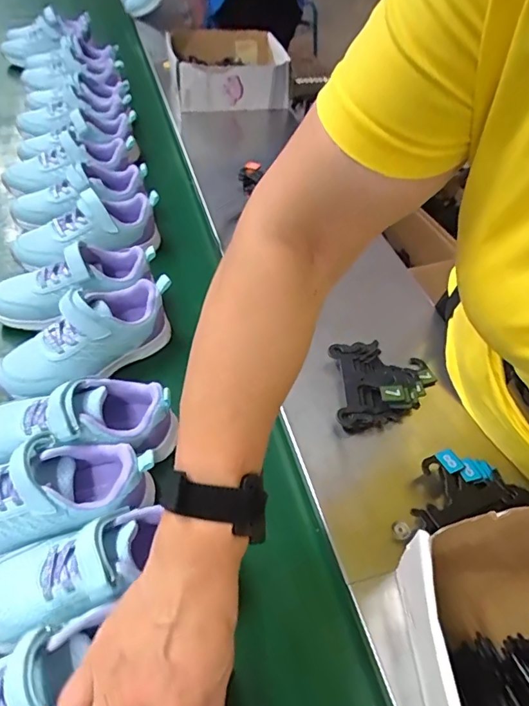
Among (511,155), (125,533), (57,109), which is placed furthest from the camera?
(57,109)

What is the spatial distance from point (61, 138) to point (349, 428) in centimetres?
69.5

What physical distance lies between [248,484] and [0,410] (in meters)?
0.292

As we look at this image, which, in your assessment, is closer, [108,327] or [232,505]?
[232,505]

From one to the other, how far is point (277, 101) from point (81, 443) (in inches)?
33.80

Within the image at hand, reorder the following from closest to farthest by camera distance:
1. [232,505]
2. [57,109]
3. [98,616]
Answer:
1. [232,505]
2. [98,616]
3. [57,109]

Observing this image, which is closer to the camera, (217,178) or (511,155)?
(511,155)

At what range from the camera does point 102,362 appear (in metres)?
0.515

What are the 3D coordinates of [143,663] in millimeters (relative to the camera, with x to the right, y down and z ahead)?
(-65, 168, 261)

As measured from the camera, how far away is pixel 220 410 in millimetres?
282

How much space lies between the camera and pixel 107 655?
270 mm

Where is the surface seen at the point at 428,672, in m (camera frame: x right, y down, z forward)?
(0.116, 0.226, 0.338)

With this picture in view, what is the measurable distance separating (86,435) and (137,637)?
194 mm

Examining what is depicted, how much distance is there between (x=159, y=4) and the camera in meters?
1.432

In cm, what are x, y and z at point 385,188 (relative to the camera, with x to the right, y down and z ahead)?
(6.4, -8.8, 25.9)

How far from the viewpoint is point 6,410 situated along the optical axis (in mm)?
457

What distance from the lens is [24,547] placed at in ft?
1.258

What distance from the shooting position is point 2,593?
1.126ft

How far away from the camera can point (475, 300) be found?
0.253 meters

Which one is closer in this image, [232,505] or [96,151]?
[232,505]

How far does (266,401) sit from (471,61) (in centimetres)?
19.5

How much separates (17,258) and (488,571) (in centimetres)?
62.6

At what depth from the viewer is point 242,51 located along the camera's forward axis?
110.1cm
